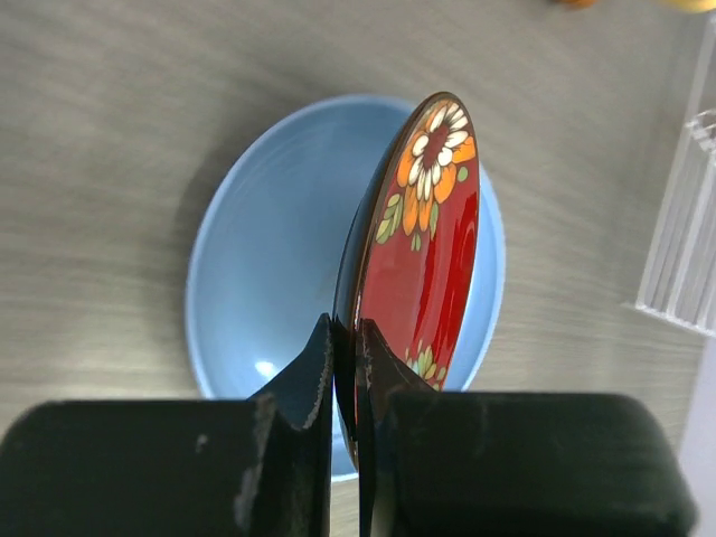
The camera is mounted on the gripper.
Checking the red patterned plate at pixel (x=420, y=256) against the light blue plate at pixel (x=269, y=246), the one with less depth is the red patterned plate.
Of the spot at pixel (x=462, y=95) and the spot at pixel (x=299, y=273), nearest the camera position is the spot at pixel (x=299, y=273).
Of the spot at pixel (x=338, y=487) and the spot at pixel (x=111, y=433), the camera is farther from the spot at pixel (x=338, y=487).
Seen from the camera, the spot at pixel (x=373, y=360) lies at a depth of 102 millimetres.
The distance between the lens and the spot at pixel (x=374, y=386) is 86 millimetres.
